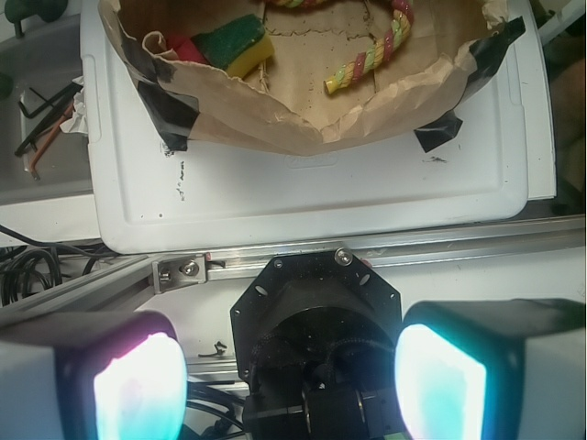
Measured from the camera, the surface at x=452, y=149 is 10.9 inches away.
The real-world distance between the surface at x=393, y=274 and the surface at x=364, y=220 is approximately 2.5 inches.
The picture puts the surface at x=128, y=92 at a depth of 11.2 inches.
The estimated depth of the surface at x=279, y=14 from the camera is 10.4 inches.
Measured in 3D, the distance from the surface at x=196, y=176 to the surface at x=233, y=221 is 2.2 inches.
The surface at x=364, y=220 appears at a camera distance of 11.0 inches.
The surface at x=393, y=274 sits 11.6 inches from the camera.
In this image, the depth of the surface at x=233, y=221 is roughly 11.2 inches.
